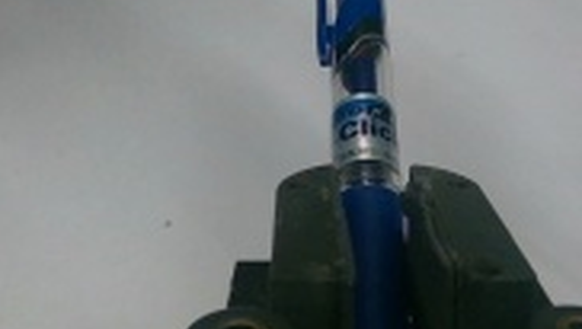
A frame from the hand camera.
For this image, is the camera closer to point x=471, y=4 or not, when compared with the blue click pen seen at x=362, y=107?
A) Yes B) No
B

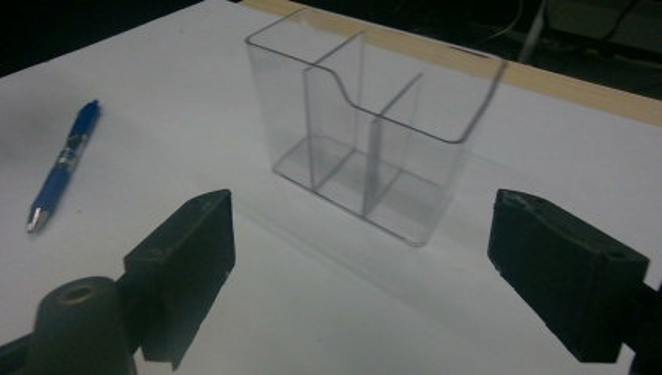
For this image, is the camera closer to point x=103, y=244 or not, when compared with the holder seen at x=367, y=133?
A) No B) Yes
A

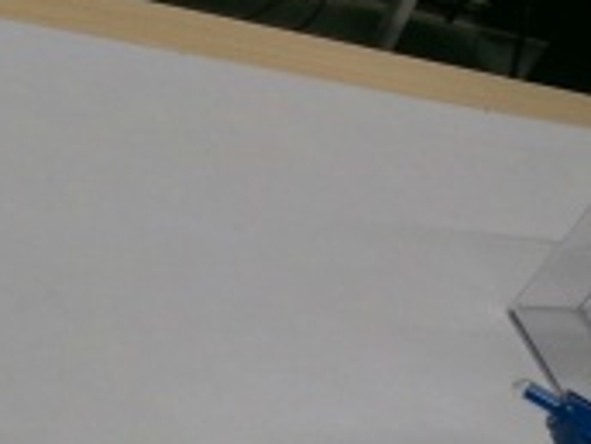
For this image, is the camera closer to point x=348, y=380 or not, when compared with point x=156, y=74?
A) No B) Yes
B

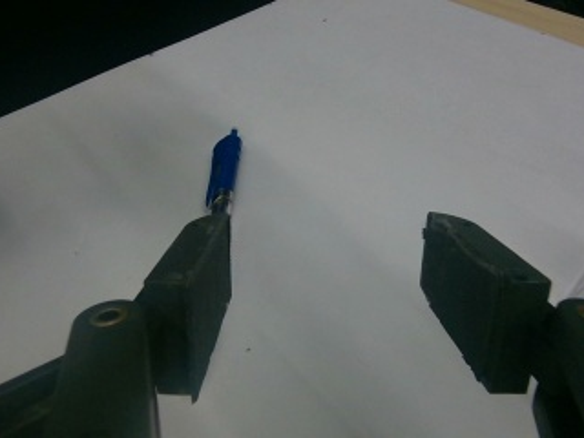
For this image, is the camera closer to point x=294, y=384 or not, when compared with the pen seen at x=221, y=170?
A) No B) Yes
B

